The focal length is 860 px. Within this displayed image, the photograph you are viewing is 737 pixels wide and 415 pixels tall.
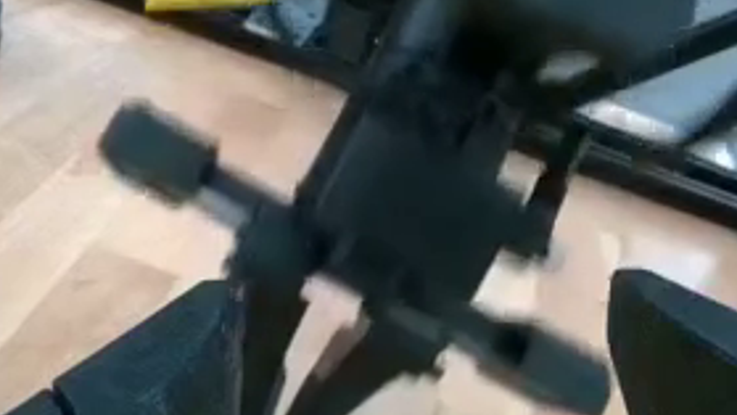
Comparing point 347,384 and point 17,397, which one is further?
point 17,397

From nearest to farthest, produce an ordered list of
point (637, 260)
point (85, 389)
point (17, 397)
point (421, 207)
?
point (85, 389)
point (421, 207)
point (17, 397)
point (637, 260)

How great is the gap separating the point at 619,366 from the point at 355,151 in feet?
0.530

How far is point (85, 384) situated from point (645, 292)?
61mm

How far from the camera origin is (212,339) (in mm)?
88

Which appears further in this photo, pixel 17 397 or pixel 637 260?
pixel 637 260

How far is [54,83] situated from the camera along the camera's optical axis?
55.3 centimetres

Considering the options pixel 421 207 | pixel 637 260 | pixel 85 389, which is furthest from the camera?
pixel 637 260

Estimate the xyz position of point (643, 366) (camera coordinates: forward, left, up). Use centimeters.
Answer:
(9.8, -3.1, -1.8)

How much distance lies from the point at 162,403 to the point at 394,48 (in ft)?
0.700

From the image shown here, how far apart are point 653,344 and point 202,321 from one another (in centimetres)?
4.9

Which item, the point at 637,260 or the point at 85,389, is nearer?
the point at 85,389

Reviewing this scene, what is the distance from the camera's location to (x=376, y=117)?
0.257 m

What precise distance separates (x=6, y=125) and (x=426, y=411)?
29.4 cm

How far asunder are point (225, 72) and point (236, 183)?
37.3cm

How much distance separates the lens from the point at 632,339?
0.101 meters

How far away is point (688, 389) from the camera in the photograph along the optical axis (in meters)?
0.088

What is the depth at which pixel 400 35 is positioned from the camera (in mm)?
279

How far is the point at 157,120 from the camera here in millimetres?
262

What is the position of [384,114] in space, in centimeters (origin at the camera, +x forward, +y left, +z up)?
(25.7, -0.4, 2.8)

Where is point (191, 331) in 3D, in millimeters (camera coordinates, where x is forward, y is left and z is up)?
(88, 18, -13)

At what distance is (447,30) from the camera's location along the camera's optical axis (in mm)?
255

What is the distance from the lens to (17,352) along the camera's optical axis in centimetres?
36.3
